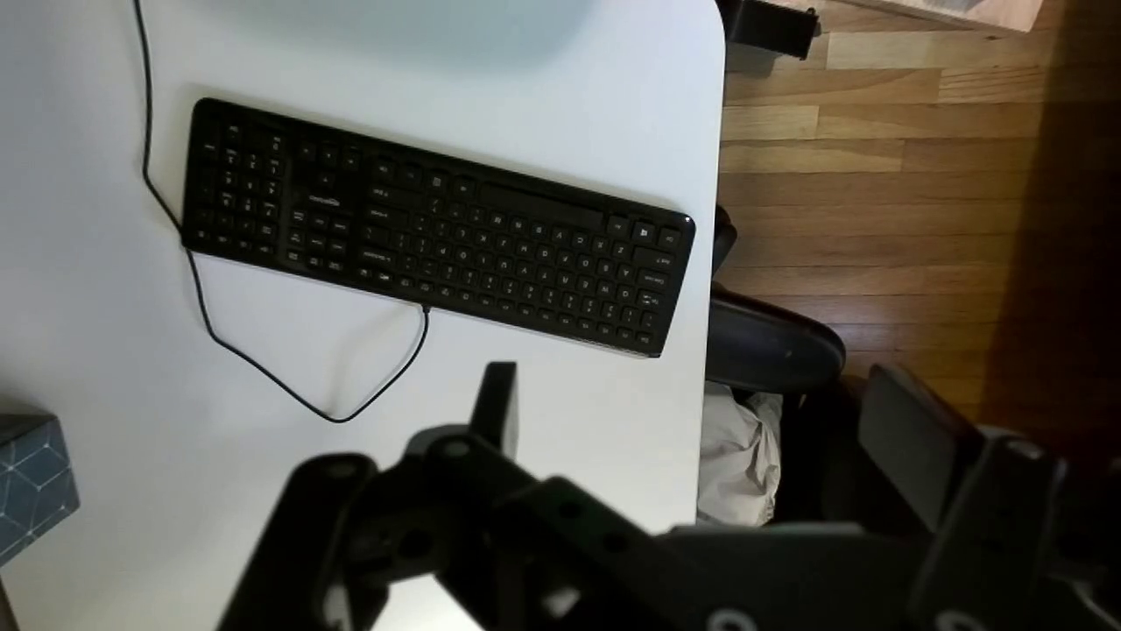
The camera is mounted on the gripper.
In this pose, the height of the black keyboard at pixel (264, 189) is 0.019 m.
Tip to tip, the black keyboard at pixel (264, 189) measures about 0.449 m.
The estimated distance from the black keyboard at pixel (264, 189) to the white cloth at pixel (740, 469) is 0.730 m.
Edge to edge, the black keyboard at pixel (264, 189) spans 0.136 m.
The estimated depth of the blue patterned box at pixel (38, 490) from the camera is 0.631 m.
